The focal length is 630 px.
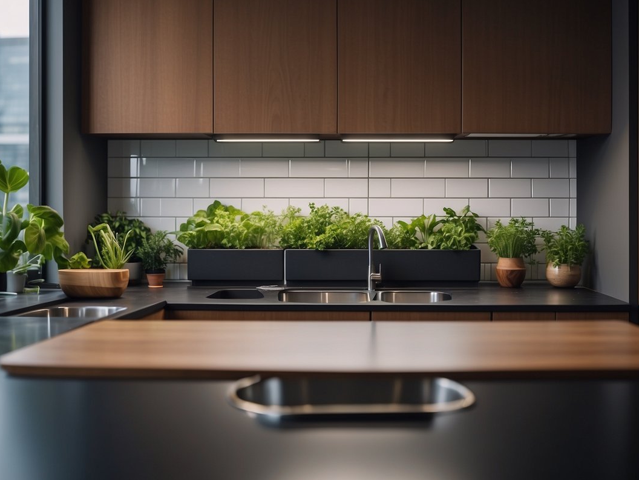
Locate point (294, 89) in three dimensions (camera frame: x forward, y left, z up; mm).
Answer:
(2848, 110, 675)

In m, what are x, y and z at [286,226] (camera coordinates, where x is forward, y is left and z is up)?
(3.02, 0.16, 0.06)

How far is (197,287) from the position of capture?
2978 mm

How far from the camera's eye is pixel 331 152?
324 centimetres

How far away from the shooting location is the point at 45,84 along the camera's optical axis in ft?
9.25

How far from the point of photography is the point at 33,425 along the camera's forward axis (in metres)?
0.86

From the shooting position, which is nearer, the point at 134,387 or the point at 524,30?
the point at 134,387

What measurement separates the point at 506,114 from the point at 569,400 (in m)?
2.08

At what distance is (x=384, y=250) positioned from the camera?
2.97m

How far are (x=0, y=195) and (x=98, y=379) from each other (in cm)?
184

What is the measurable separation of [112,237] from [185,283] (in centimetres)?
45

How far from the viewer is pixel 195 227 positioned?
3047mm

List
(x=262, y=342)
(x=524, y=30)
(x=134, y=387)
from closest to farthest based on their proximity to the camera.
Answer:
1. (x=134, y=387)
2. (x=262, y=342)
3. (x=524, y=30)

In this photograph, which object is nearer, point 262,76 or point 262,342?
point 262,342

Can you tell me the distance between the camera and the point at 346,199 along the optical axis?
10.6 ft

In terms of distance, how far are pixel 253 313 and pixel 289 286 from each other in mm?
500

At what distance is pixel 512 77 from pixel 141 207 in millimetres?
1912

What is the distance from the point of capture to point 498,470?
75 cm

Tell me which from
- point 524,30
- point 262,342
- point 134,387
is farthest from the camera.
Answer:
point 524,30

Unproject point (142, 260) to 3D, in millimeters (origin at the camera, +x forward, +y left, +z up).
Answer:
(3132, 878, -104)

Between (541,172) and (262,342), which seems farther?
(541,172)

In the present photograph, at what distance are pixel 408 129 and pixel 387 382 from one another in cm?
183

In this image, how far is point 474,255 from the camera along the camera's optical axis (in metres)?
2.99
